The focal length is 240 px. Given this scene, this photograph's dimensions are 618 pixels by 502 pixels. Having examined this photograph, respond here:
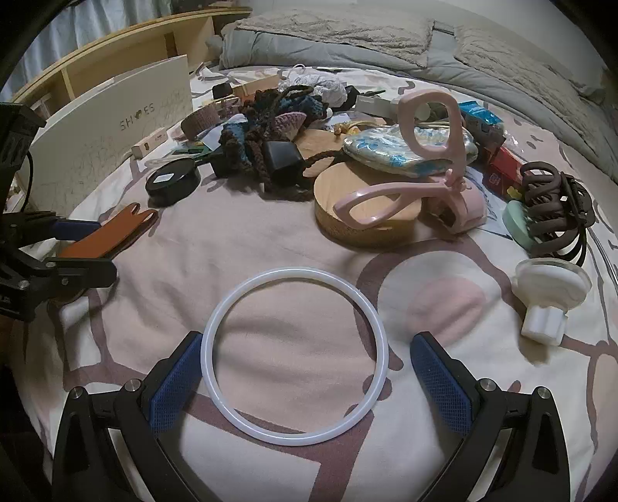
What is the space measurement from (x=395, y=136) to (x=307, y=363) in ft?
0.584

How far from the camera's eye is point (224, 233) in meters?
0.132

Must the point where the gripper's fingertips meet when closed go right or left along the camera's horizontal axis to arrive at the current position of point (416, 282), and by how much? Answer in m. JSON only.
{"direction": "right", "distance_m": 0.051}

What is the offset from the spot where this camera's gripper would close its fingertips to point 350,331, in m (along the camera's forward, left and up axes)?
(-0.033, -0.015, 0.009)

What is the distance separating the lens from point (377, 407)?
0.255ft

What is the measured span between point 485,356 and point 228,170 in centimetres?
20.6

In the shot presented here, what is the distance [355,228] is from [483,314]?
0.263 feet

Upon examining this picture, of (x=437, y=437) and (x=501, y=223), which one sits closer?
(x=437, y=437)

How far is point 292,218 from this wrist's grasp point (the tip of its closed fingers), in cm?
6.6

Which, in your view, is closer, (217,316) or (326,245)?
(217,316)

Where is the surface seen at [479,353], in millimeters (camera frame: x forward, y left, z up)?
(86, -79, -41)

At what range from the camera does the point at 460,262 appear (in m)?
0.115

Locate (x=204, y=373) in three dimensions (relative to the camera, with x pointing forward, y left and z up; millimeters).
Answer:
(84, 44, -45)

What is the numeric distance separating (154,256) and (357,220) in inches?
4.76

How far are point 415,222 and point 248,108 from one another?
0.145m

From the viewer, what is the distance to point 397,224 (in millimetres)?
117

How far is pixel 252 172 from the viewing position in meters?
0.151

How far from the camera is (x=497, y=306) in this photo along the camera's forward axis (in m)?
0.098

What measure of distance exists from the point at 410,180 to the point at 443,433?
0.424 feet

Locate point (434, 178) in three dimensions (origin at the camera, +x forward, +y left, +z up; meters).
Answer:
(0.118, -0.071, 0.050)

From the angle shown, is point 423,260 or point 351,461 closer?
point 351,461

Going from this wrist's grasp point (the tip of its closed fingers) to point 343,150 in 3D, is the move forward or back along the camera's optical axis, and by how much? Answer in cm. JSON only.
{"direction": "forward", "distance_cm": 2.0}

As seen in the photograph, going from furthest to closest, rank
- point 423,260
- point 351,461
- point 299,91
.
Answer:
point 299,91, point 423,260, point 351,461

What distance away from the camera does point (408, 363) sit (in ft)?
0.287

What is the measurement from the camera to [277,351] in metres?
0.092

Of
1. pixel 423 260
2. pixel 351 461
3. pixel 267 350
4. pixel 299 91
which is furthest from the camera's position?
pixel 299 91

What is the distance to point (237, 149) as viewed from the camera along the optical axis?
14.0 cm
